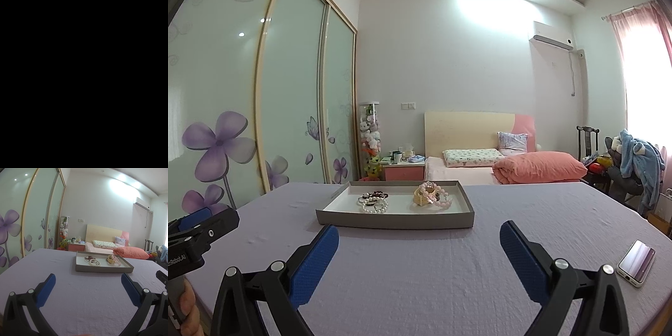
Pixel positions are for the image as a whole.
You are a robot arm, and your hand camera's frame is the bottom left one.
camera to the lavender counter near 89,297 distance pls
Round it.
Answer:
22 cm
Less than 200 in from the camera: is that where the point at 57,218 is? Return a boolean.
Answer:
True
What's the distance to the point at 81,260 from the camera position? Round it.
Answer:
49 cm
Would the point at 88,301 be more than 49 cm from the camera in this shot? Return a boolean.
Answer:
False
